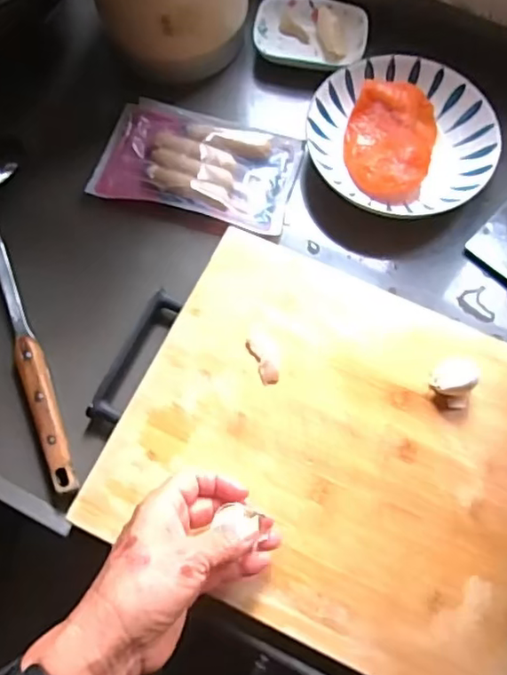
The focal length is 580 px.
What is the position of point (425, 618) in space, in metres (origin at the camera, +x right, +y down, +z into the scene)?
(0.124, 0.202, 0.412)

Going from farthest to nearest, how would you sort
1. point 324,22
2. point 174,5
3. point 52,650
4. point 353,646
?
point 324,22 → point 174,5 → point 353,646 → point 52,650

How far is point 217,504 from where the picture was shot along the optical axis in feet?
1.304

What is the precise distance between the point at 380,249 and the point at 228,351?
7.14 inches

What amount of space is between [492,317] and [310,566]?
0.274m

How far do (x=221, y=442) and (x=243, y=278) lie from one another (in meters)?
0.142

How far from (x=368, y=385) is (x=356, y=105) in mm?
282

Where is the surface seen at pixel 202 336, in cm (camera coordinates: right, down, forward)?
(-4.2, -0.1, 48.7)

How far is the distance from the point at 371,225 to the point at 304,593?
1.069 ft

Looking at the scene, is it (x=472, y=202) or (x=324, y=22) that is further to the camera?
(x=324, y=22)

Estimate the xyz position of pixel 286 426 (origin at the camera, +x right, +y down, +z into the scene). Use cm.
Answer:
(2.6, 7.1, 46.3)

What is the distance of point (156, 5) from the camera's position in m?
0.516

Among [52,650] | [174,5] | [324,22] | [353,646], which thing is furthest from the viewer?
[324,22]

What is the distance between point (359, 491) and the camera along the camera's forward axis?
17.42 inches

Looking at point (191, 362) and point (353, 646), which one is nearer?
point (353, 646)

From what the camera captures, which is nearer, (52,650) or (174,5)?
(52,650)

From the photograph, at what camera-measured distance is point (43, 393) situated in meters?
0.480

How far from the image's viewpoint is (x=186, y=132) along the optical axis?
0.576 meters

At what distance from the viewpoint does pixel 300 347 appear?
1.578 feet

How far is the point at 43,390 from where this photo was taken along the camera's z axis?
481 mm

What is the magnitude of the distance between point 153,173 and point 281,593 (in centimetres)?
38.3

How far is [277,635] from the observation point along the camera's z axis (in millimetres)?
413

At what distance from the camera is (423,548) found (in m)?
0.427
